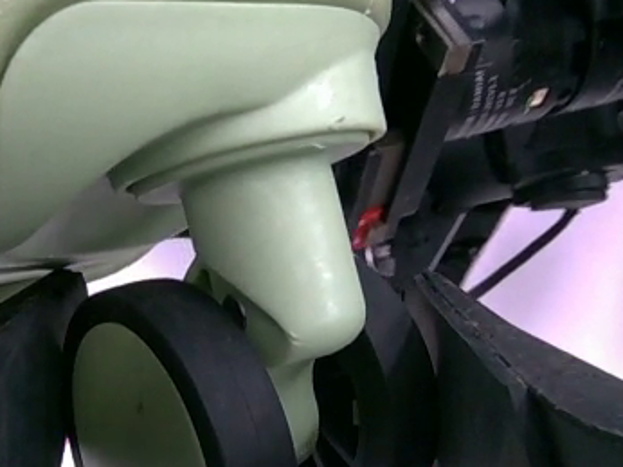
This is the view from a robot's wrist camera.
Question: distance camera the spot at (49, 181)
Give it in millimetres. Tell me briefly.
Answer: It's roughly 94 mm from the lens.

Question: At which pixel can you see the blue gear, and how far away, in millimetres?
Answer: I can't tell, because I don't see any blue gear.

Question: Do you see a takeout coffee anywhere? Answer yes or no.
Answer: no

